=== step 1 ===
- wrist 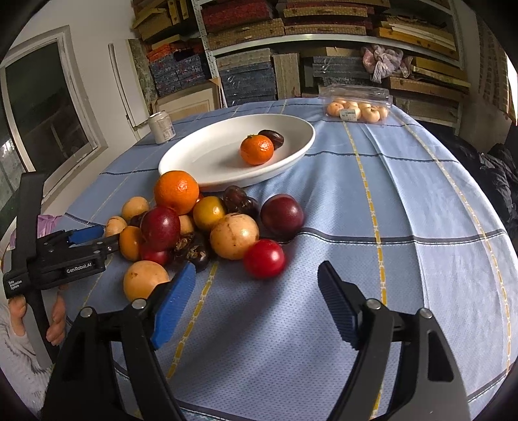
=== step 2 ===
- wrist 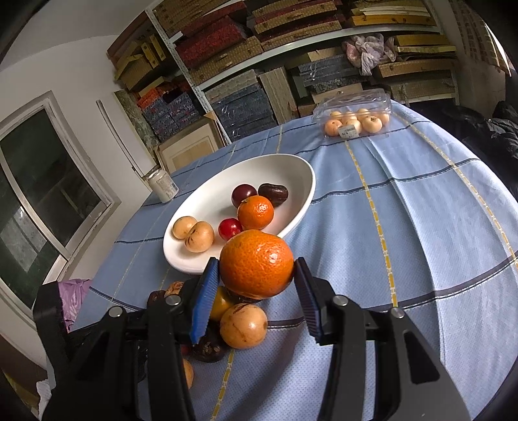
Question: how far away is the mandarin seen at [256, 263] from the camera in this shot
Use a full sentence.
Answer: The camera is separated from the mandarin seen at [256, 263] by 10.5 cm.

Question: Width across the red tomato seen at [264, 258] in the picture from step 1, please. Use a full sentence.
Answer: The estimated width of the red tomato seen at [264, 258] in the picture from step 1 is 3.2 cm.

